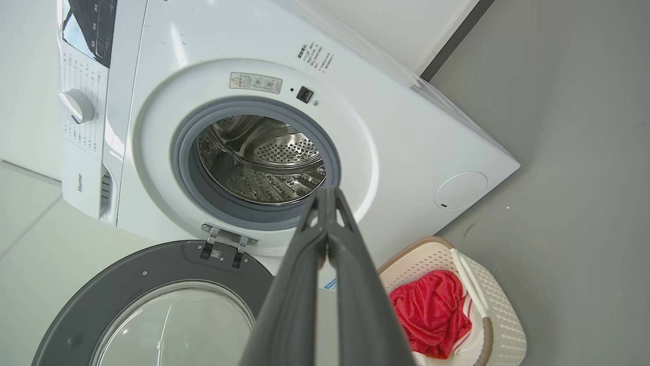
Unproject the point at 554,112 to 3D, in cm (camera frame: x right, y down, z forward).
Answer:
(50.2, -15.0, 52.7)

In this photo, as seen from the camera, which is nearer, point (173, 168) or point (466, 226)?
point (173, 168)

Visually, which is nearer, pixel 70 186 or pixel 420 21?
pixel 70 186

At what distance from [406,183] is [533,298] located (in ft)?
1.005

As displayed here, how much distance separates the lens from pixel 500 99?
2.184ft

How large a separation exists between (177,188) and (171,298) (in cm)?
22.8

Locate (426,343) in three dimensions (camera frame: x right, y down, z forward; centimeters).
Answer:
(21.3, 33.4, 50.8)

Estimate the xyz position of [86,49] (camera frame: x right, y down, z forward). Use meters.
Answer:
(-0.358, -0.200, 0.366)

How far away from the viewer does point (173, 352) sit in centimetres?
47.8

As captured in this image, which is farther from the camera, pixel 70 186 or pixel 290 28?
pixel 70 186

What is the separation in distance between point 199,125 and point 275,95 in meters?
0.148

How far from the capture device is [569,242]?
0.425 metres

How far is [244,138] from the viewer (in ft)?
2.963

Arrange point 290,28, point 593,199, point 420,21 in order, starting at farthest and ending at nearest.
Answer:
point 420,21, point 593,199, point 290,28

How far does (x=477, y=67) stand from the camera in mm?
785

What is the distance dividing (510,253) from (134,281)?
0.764m

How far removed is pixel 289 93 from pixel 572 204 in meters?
0.545

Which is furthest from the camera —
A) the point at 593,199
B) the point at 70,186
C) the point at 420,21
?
the point at 420,21

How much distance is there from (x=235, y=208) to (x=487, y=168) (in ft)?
1.907

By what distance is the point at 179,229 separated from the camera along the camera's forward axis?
1.994ft

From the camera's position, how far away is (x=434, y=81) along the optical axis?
95.8cm

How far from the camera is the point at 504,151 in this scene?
1.647 ft

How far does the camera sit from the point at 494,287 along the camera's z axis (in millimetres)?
443
